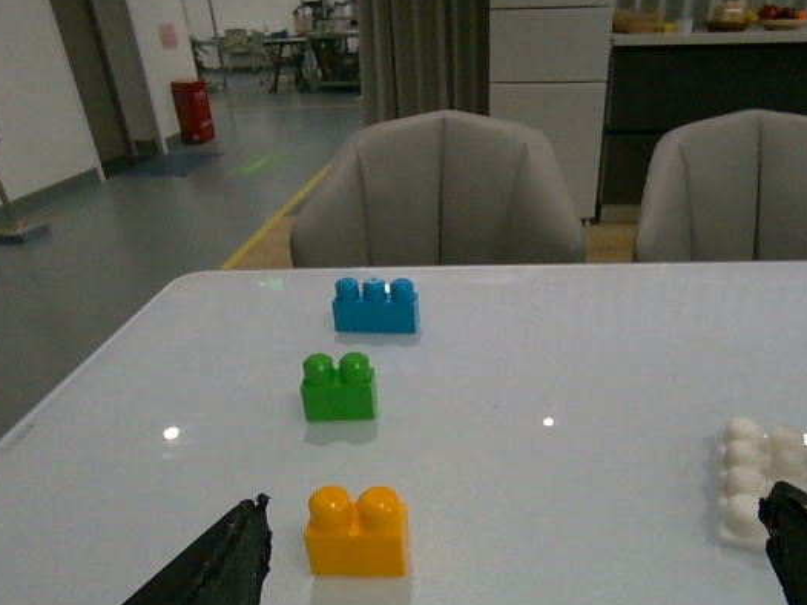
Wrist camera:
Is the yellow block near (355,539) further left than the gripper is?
Yes.

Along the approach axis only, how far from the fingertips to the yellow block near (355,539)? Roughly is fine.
20 cm.

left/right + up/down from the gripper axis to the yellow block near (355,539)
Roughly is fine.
7 cm to the left; 22 cm down.

